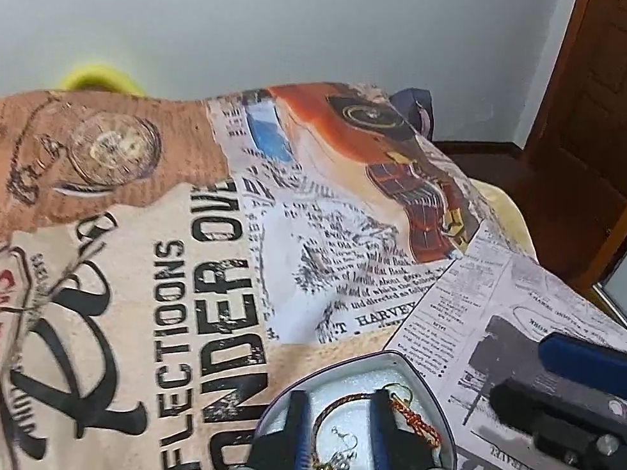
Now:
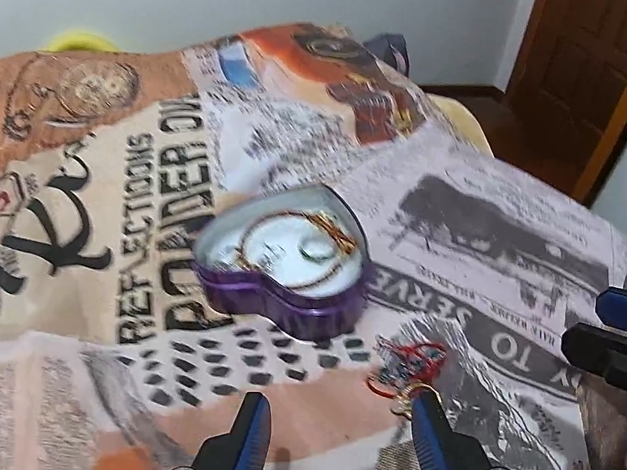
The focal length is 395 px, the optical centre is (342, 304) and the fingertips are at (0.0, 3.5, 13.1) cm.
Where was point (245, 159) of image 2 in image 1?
[296, 292]
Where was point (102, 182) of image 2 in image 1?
[125, 304]
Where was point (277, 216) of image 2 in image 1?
[349, 399]
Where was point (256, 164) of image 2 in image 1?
[310, 301]
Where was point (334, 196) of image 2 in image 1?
[405, 363]
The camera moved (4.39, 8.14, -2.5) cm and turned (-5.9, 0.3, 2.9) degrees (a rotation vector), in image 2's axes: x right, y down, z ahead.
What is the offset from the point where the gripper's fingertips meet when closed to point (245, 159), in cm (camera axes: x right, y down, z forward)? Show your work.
Same point in image 1: (296, 292)
Lens distortion: too large to triangulate
Estimated depth ≈ 29.1 cm
Right of the camera ≈ -7.7 cm
Down from the camera ≈ -11.5 cm
Offset = (right, down, depth) − fingertips = (-7.7, -11.5, 29.1) − (0.0, 3.5, 13.1) = (-7.7, -15.0, 16.0) cm
Would closing now pinch that exact spot? no
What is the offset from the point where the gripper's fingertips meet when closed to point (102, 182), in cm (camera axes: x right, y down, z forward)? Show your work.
Same point in image 1: (125, 304)
Lens distortion: too large to triangulate
Estimated depth ≈ 26.1 cm
Right of the camera ≈ -19.2 cm
Down from the camera ≈ -9.7 cm
Offset = (right, down, depth) − fingertips = (-19.2, -9.7, 26.1) − (0.0, 3.5, 13.1) = (-19.2, -13.2, 13.0) cm
Would closing now pinch that exact spot? no
